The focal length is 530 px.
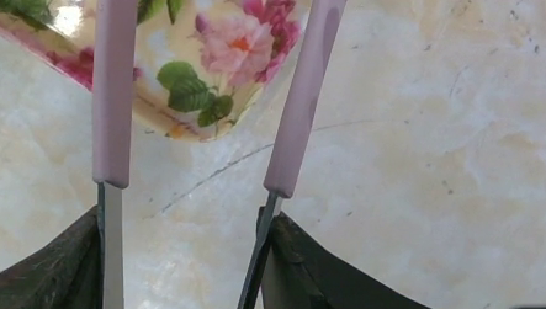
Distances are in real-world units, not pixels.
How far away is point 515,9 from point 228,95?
0.138m

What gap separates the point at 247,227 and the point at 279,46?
0.268 ft

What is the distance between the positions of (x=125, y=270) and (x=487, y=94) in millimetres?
183

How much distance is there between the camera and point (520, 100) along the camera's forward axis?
0.865 ft

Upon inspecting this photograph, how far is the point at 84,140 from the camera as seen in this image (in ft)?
0.697

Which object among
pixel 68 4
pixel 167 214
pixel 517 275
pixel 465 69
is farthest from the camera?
pixel 517 275

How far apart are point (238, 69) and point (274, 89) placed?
0.062 ft

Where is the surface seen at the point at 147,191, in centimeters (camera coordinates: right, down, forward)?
(-5.4, 1.6, 22.4)

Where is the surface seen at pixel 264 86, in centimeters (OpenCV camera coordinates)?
(-0.4, -2.7, 21.0)

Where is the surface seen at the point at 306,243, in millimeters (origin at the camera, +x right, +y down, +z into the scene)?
(7, 19, 115)

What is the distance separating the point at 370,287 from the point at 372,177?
16.2 centimetres

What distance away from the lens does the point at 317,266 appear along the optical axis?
100mm

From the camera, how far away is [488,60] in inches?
10.04

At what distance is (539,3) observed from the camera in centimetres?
25.6

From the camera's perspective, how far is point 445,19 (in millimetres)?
245

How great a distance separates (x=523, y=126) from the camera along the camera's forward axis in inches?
10.52

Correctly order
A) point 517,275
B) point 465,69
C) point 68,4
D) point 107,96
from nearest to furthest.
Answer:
point 107,96
point 68,4
point 465,69
point 517,275

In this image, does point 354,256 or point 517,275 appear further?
point 517,275

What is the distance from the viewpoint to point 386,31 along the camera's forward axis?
0.239 m

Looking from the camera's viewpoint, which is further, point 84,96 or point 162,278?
point 162,278

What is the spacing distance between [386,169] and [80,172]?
13.7cm

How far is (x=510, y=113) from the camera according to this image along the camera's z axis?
10.40 inches

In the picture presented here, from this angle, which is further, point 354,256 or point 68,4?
point 354,256
